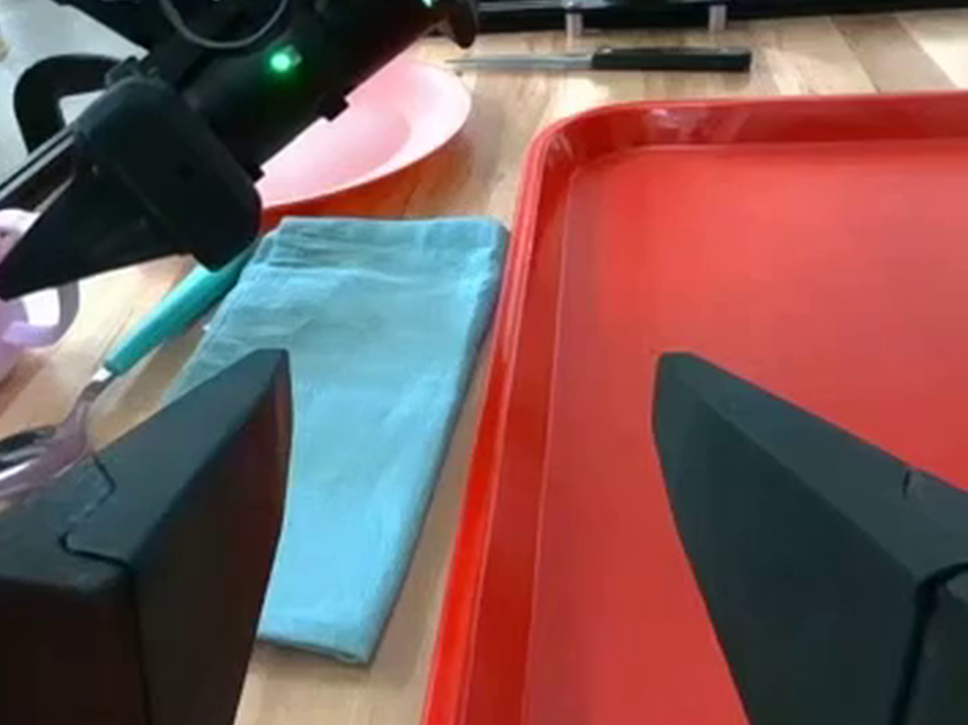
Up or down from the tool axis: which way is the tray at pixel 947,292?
down

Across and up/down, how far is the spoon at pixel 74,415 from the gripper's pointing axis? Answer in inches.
6 inches to the left; 5 inches down

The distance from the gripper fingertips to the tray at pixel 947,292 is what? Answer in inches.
13 inches

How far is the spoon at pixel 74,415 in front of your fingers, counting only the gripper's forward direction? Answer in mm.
204 millimeters

